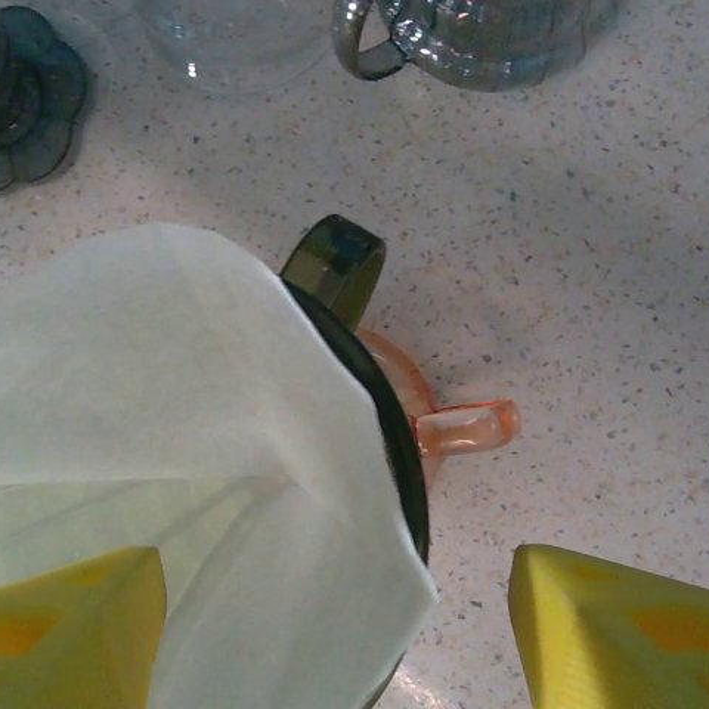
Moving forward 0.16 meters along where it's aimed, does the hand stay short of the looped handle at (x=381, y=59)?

yes

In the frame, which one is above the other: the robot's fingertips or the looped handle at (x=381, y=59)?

the looped handle at (x=381, y=59)

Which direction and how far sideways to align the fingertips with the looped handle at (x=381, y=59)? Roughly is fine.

0.02 meters to the right

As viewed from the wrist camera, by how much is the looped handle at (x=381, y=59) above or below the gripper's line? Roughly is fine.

0.08 meters up

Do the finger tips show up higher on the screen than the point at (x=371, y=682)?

yes

